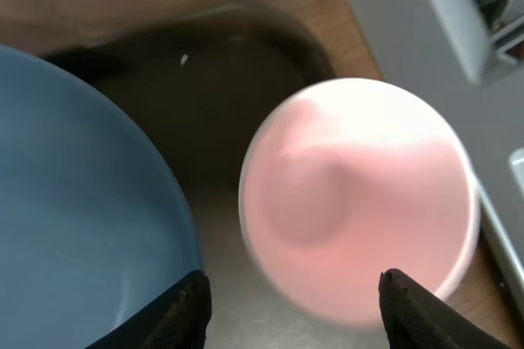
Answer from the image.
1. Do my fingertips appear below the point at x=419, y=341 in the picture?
no
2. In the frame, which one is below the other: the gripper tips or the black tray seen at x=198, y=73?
the gripper tips
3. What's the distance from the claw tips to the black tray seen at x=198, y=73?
approximately 13.2 cm
